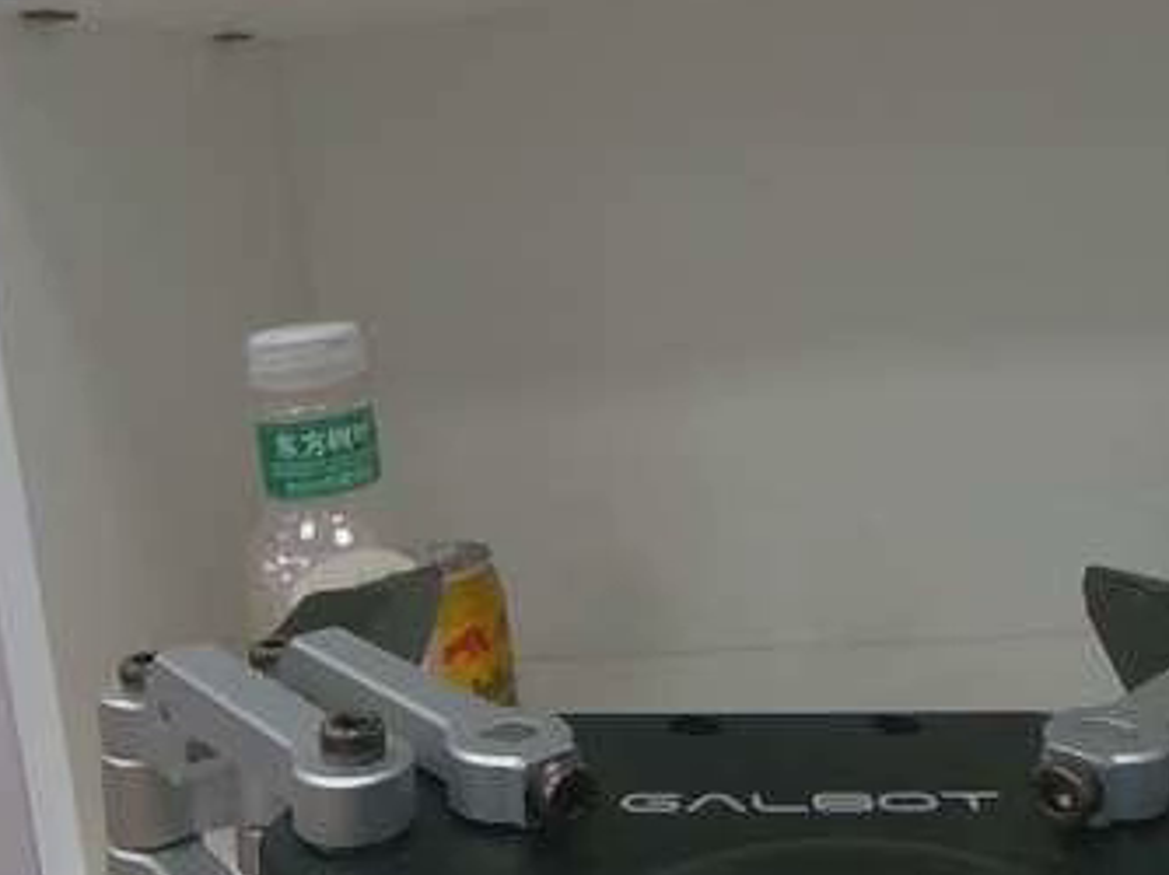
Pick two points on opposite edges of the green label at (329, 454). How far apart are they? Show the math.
Real size ≈ 3.8 cm
Edges: (264, 466), (374, 446)
Size in pixels = √((374 - 264)² + (466 - 446)²) = 112 px
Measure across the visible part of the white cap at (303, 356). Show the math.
Real size ≈ 3.9 cm
Edges: (251, 362), (366, 350)
Size in pixels = √((366 - 251)² + (362 - 350)²) = 116 px
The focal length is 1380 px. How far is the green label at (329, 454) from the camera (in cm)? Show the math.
Distance from the camera = focal length · real size / size in pixels = 1380 · 3.8 / 112 = 46.8 cm
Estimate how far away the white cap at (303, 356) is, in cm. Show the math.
Distance from the camera = focal length · real size / size in pixels = 1380 · 3.9 / 116 = 46.4 cm
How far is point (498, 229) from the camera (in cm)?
68.2
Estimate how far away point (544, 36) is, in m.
0.666
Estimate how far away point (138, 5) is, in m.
0.509
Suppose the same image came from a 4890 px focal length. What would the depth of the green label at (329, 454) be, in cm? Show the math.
Distance from the camera = focal length · real size / size in pixels = 4890 · 3.8 / 112 = 165.9 cm
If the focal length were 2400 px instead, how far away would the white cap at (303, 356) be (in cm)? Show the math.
Distance from the camera = focal length · real size / size in pixels = 2400 · 3.9 / 116 = 80.7 cm
